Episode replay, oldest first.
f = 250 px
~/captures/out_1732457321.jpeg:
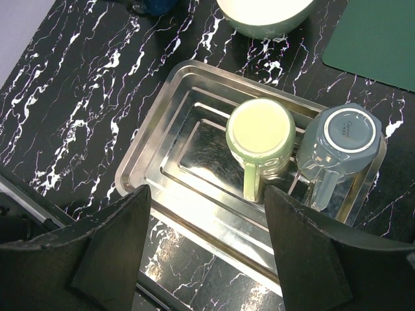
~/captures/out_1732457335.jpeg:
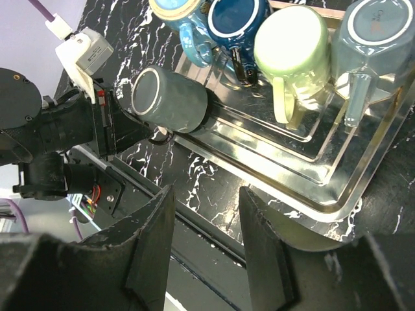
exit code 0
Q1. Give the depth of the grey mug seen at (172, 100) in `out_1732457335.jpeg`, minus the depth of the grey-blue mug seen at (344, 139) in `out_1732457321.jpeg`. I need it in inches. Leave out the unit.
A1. 4.3

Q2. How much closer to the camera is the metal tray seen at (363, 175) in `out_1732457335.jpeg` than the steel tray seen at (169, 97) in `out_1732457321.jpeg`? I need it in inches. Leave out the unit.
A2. 5.2

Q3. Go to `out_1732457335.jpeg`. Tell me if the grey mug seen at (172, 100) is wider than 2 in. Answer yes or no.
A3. yes

